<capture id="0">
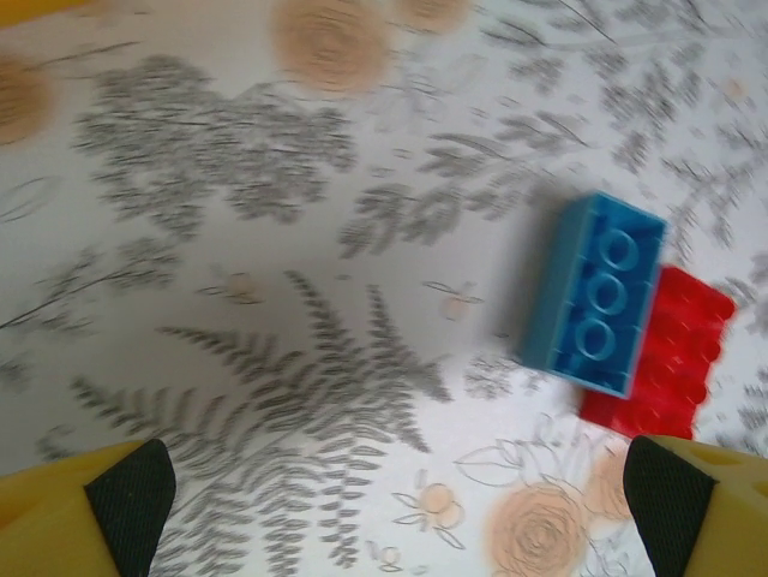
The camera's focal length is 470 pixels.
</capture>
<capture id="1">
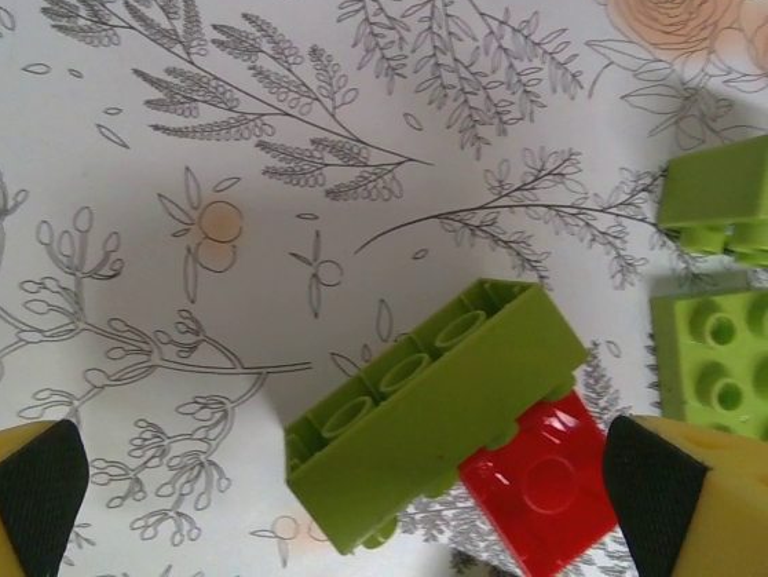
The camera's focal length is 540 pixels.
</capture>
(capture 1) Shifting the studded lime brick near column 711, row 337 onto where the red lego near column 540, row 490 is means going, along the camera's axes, 5.1 cm to the left, 2.9 cm down and 2.1 cm back.
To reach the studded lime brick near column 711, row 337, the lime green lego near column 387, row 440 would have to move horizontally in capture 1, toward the right.
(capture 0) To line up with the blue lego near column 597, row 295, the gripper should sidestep right.
